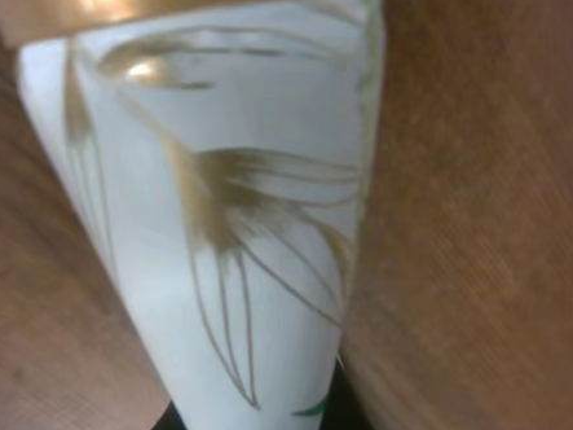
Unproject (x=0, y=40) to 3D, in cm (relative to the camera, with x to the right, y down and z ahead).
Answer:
(-6.0, -3.7, 8.4)

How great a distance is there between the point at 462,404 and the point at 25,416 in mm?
131

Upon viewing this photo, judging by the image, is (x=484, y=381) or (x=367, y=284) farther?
(x=484, y=381)

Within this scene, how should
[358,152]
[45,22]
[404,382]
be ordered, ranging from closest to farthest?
[45,22], [358,152], [404,382]

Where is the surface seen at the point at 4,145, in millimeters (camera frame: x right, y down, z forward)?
(-63, -15, 89)

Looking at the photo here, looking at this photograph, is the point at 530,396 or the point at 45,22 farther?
the point at 530,396

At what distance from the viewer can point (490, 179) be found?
0.123 metres

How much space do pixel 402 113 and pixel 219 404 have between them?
0.083 meters

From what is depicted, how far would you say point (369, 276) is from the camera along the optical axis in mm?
120

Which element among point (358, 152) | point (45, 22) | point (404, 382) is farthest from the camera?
point (404, 382)

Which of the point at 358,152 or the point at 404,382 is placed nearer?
the point at 358,152

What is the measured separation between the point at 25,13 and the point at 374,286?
0.354 ft

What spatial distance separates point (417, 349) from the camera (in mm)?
131

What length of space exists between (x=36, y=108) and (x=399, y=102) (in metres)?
0.086

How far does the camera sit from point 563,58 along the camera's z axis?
0.119 meters

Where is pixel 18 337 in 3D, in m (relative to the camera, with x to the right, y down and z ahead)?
(-0.066, 0.030, 0.100)

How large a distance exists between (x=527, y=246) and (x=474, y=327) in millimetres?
29

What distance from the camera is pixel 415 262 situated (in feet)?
0.404

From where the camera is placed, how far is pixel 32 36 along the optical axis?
0.084 metres

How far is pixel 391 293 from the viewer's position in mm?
124

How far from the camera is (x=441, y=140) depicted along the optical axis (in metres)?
0.116

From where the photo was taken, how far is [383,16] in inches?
4.07
